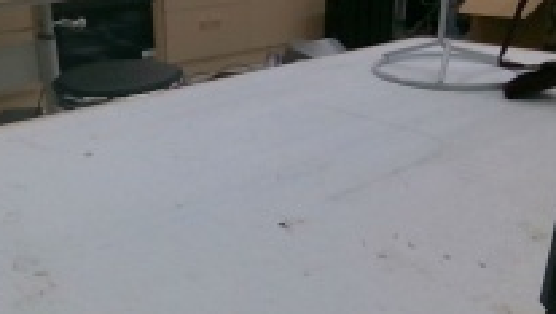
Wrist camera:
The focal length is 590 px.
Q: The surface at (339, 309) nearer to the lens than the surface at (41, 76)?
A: yes
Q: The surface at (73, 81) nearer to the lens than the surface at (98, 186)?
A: no
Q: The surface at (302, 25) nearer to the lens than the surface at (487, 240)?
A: no
